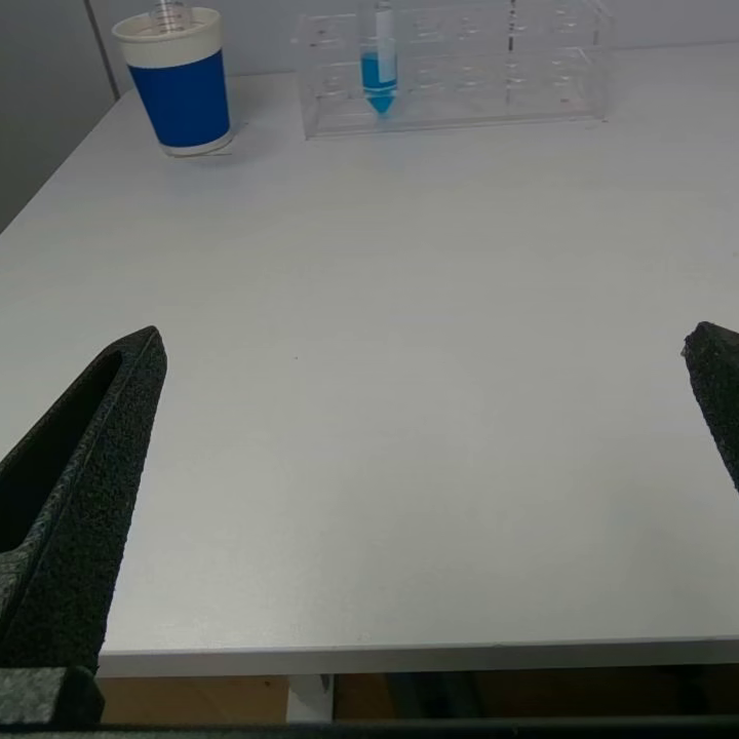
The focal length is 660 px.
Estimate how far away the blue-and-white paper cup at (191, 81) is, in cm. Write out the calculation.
Actual size ~ 6.3 cm
Edge pixels: (137, 88), (224, 77)
Size in pixels = sqrt((224 - 137)**2 + (88 - 77)**2) = 88 px
Depth = focal length * actual size / size in pixels = 660 * 6.3 / 88 = 47.2 cm
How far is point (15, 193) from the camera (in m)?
0.833
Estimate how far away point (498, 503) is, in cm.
25.3
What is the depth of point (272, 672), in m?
0.222
